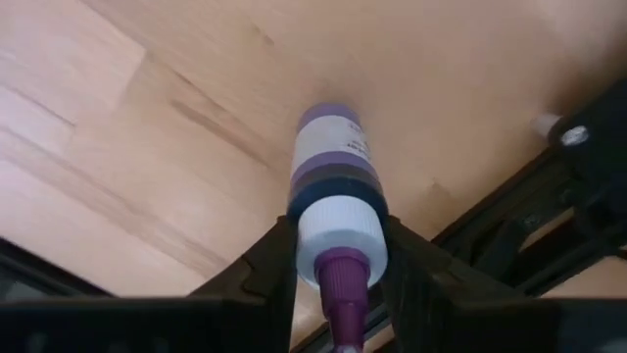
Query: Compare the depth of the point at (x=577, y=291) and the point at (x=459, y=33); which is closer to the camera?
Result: The point at (x=459, y=33)
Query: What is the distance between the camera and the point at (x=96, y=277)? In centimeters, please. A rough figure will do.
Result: Approximately 24 cm
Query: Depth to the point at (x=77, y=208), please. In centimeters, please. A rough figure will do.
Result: Approximately 21 cm
